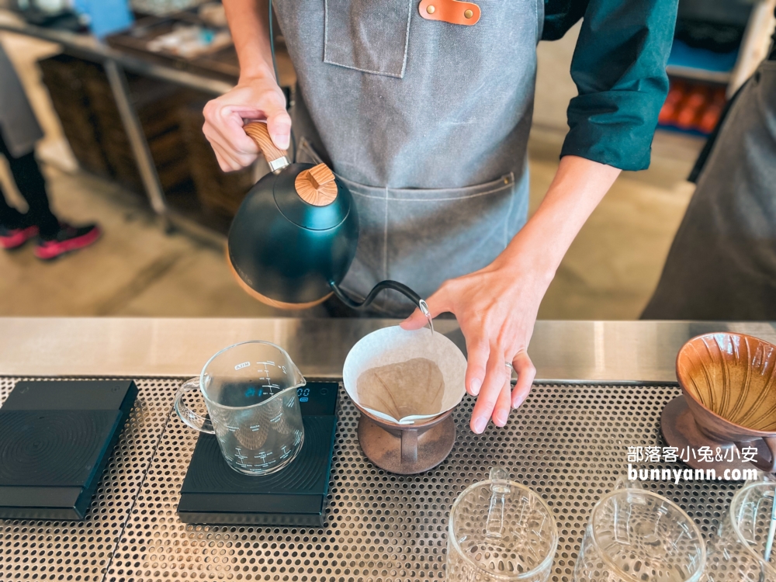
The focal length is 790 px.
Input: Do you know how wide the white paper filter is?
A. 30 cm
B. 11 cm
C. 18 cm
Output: B
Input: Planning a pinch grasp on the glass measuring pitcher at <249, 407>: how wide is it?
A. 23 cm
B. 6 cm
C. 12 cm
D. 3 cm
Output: C
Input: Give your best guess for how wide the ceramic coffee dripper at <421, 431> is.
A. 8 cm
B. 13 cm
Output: B
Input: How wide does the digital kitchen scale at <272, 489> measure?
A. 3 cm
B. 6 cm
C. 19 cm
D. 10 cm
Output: D
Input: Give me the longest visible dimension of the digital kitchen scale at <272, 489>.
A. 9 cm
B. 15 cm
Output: B
